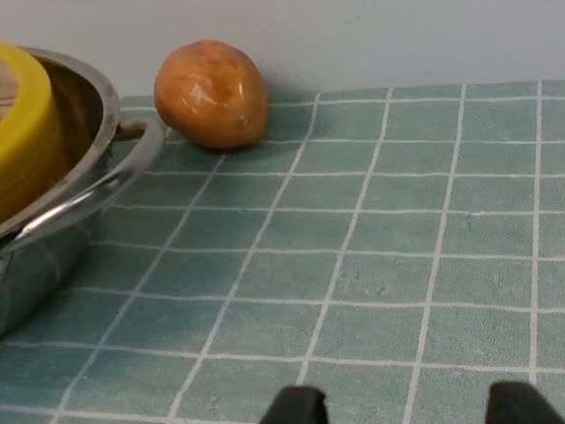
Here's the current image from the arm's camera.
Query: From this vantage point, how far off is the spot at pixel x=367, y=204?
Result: 486 millimetres
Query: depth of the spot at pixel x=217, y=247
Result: 477 millimetres
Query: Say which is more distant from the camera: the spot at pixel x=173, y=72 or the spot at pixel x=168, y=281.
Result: the spot at pixel x=173, y=72
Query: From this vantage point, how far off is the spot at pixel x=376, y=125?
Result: 561 millimetres
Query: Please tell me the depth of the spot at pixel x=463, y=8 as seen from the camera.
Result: 553 millimetres
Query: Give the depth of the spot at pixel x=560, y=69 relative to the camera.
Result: 559 millimetres
